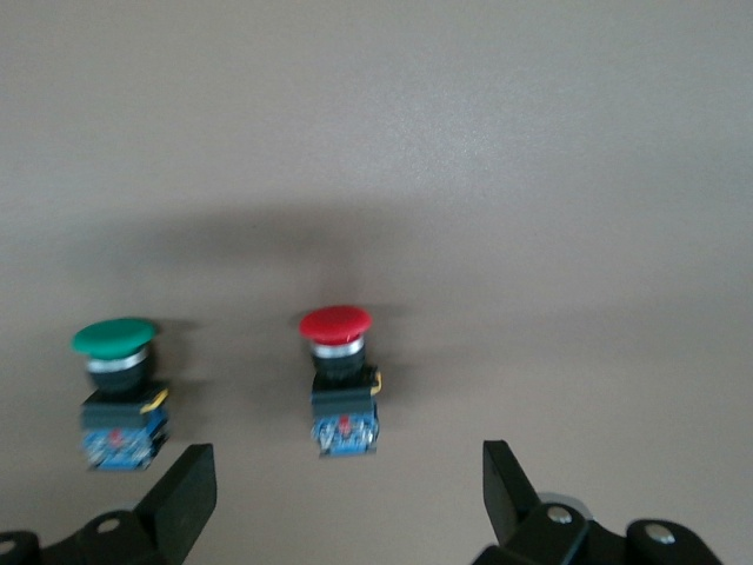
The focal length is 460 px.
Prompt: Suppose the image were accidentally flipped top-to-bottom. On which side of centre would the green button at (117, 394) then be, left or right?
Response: Left.

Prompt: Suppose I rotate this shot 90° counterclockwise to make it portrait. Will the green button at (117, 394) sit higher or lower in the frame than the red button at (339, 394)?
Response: Lower.

